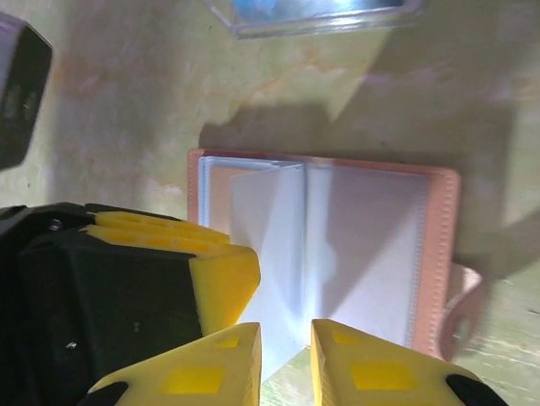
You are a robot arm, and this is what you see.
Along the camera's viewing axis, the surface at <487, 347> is 162mm out.
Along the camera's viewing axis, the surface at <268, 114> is 210mm out.
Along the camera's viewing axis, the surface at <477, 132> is 153mm out.
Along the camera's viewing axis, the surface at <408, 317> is 167mm out.
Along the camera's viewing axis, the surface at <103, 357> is 112mm out.
